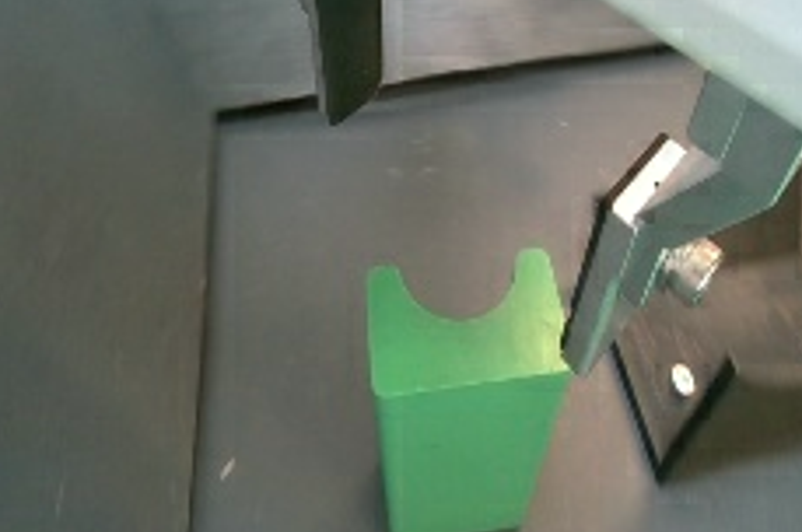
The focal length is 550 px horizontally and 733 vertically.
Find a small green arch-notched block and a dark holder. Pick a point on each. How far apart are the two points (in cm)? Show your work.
Small green arch-notched block: at (467, 407), depth ≈ 16.4 cm
Dark holder: at (765, 386), depth ≈ 19.7 cm
Offset in the image plane ≈ 11.1 cm
Depth offset = 19.7 - 16.4 = 3.3 cm
Straight-line distance = √(offset in the image plane² + depth offset²) = √(11.1² + 3.3²) = 11.6 cm
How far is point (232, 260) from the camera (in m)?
0.30
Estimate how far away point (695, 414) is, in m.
0.21
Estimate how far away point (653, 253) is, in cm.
10.4
